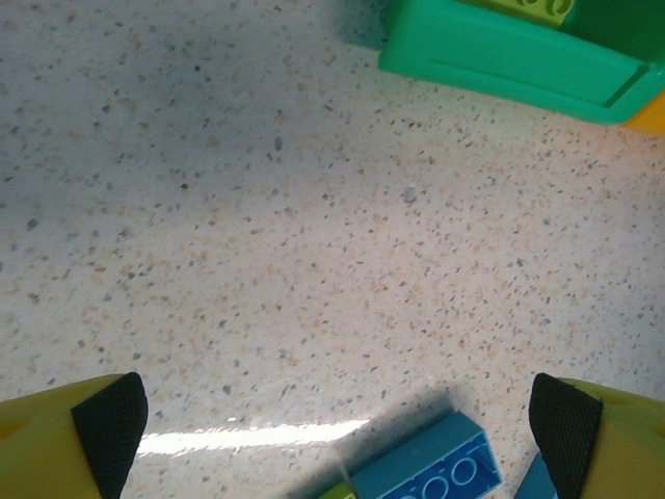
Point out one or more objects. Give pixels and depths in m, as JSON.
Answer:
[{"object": "blue lego", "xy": [426, 473], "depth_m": 0.182}]

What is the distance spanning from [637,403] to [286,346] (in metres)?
0.129

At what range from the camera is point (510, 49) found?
5.92 inches

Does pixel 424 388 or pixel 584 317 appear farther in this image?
pixel 584 317

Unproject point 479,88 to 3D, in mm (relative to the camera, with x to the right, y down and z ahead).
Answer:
(58, -64, 160)

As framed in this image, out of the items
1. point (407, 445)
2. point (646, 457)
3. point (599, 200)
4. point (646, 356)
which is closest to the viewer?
point (646, 457)

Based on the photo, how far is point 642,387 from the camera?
0.246 m

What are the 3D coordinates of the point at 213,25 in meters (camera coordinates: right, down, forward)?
(-0.046, -0.087, 0.155)

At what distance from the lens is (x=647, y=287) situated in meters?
0.239

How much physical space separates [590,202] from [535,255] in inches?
1.80

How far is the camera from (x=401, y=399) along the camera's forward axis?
0.643 feet

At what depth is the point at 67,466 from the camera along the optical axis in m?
0.068

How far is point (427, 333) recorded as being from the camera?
197mm

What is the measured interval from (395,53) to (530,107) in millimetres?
95

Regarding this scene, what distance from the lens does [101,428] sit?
0.254 feet

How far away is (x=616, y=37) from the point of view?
0.581 ft

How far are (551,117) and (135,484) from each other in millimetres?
256

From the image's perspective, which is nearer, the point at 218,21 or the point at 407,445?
the point at 218,21
